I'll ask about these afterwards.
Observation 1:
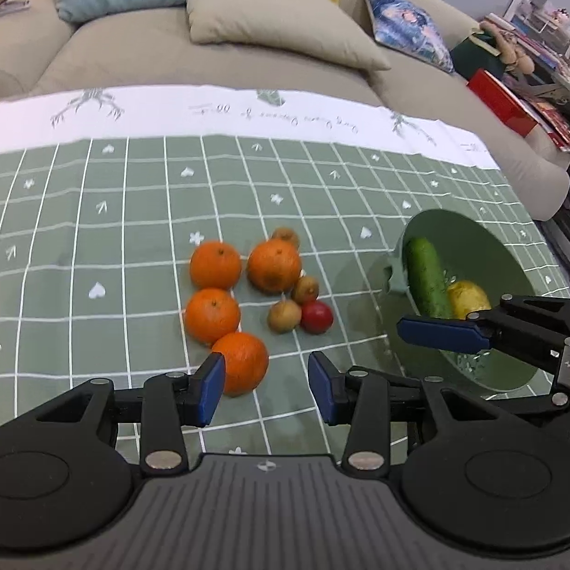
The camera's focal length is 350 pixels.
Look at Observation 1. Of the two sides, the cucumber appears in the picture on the right.
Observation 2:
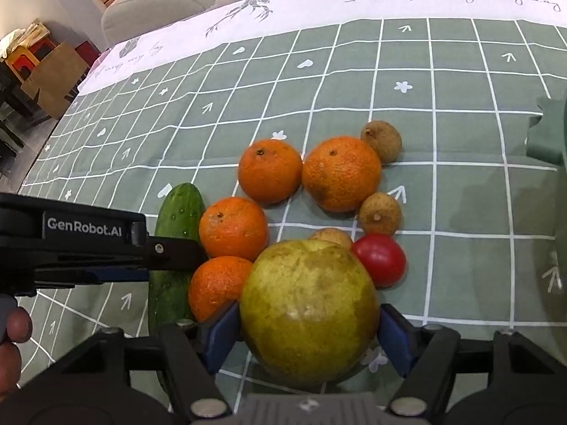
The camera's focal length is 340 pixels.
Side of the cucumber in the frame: left.
